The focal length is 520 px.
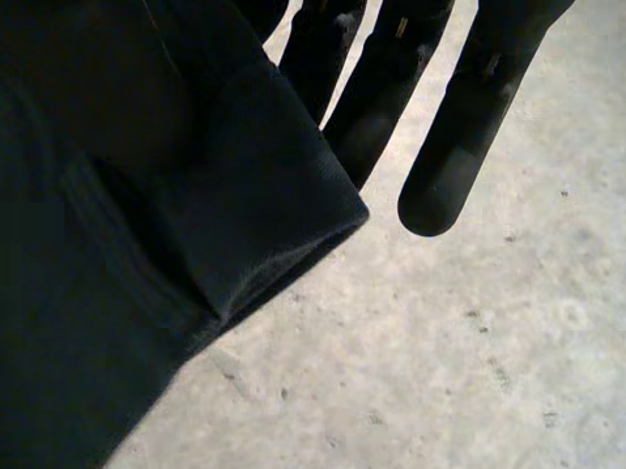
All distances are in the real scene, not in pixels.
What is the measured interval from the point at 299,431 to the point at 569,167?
0.575 m

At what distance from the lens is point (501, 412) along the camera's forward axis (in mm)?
644

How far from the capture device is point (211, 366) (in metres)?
0.565

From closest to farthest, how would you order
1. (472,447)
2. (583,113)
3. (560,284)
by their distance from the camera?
(472,447)
(560,284)
(583,113)

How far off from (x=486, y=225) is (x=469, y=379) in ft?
0.708

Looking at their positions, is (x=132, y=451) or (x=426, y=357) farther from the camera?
(x=426, y=357)

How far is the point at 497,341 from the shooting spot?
67.7 centimetres

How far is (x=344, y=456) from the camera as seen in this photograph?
572 mm

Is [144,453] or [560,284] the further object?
[560,284]

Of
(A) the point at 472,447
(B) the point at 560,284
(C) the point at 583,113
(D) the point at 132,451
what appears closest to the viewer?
(D) the point at 132,451

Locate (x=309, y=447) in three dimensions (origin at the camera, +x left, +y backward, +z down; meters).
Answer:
(0.005, -0.563, 0.230)

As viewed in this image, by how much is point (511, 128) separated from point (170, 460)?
2.206 ft

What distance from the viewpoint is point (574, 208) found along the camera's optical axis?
793 millimetres

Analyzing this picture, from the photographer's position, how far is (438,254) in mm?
701

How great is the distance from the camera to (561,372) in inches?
27.03

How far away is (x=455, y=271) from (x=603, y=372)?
0.230 meters

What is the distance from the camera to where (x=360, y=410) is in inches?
23.44

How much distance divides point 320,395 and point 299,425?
4.1cm

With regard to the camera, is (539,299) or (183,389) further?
(539,299)

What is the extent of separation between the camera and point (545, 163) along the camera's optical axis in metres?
0.811

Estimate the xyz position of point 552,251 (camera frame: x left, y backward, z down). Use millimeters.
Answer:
(-334, -753, 23)

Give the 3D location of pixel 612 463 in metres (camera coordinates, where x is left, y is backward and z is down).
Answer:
(-0.360, -0.659, 0.276)

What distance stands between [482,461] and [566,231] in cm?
35.2
